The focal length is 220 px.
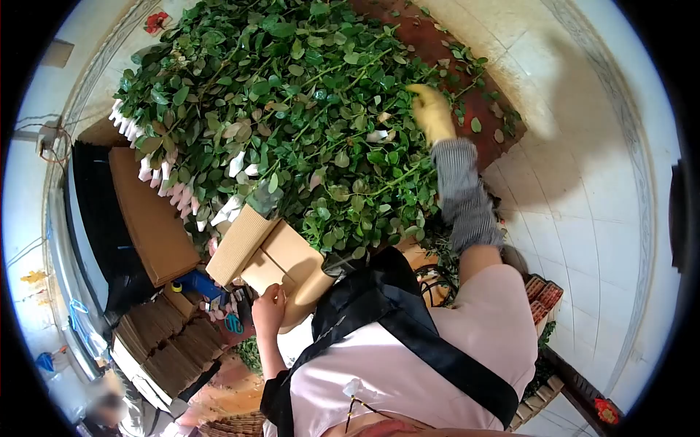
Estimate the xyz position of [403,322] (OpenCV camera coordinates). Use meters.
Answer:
(0.065, 0.120, 0.228)

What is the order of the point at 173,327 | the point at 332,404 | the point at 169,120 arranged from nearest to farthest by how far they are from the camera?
the point at 332,404 < the point at 169,120 < the point at 173,327

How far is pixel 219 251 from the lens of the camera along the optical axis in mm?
468

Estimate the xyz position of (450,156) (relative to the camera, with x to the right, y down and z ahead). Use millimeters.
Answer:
(200, -116, 383)

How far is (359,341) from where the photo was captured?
0.804ft

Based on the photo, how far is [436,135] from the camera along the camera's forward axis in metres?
0.39

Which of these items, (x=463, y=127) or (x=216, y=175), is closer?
(x=216, y=175)

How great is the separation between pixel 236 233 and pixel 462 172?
1.603ft

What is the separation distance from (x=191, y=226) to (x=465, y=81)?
1.06 m

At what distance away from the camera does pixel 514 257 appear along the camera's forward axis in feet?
4.21

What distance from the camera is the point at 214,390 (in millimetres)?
1617

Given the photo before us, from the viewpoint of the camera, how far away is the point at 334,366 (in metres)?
0.23

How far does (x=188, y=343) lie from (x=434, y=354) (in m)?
0.78

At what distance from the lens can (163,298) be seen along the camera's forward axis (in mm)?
592

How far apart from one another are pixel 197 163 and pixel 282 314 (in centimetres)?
46.5

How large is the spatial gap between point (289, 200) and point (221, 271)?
0.26 m

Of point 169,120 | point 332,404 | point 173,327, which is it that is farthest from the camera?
point 173,327

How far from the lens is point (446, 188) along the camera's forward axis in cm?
40.4

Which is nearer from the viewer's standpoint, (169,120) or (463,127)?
(169,120)

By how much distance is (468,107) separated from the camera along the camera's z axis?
58.1 centimetres

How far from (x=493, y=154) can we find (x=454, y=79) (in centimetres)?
27.8

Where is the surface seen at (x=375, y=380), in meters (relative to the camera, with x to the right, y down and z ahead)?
(0.031, 0.172, 0.188)
